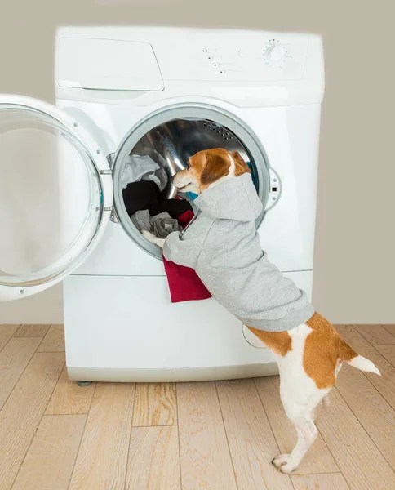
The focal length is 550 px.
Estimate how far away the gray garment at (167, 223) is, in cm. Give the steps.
Edge pixels: (152, 232), (176, 219)
True size ≈ 8.8 cm
Apparent size = √((176 - 152)² + (232 - 219)²) = 27 px
Distance = focal length × true size / apparent size = 550 × 8.8 / 27 = 179.3 cm
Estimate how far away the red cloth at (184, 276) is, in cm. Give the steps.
Edge pixels: (181, 214), (200, 300)
True size ≈ 25.9 cm
Apparent size = √((200 - 181)² + (300 - 214)²) = 88 px
Distance = focal length × true size / apparent size = 550 × 25.9 / 88 = 161.9 cm
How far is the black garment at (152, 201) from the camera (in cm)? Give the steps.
Edge pixels: (123, 201), (189, 204)
True size ≈ 21.6 cm
Apparent size = √((189 - 123)² + (204 - 201)²) = 66 px
Distance = focal length × true size / apparent size = 550 × 21.6 / 66 = 180.0 cm
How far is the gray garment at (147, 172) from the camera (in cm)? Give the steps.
Edge pixels: (122, 175), (166, 174)
True size ≈ 14.1 cm
Apparent size = √((166 - 122)² + (175 - 174)²) = 44 px
Distance = focal length × true size / apparent size = 550 × 14.1 / 44 = 176.2 cm
